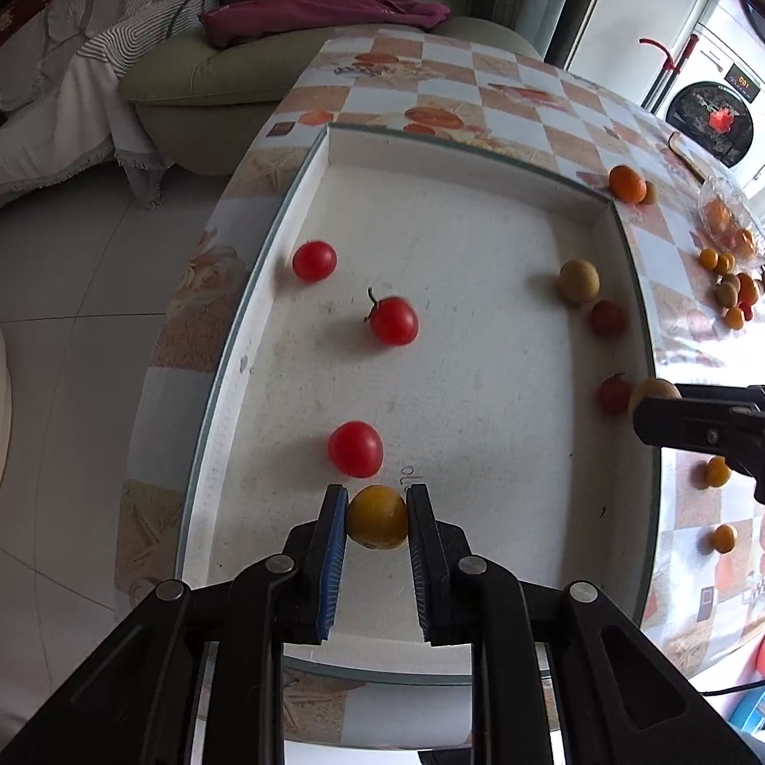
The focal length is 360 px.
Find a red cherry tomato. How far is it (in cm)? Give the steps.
Pixel: (356, 450)
Opposite edges: (327, 449), (382, 449)
Apparent size = 382 − 327 = 55 px
Real size ≈ 2.3 cm
Distance = focal length × real size ÷ apparent size = 360 × 2.3 ÷ 55 = 15.1 cm
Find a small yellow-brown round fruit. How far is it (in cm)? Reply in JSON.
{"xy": [375, 519], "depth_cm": 11.1}
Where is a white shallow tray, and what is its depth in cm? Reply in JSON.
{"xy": [486, 410], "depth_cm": 17.3}
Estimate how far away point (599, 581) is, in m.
0.153
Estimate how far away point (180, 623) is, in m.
0.057
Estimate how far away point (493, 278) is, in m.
0.197
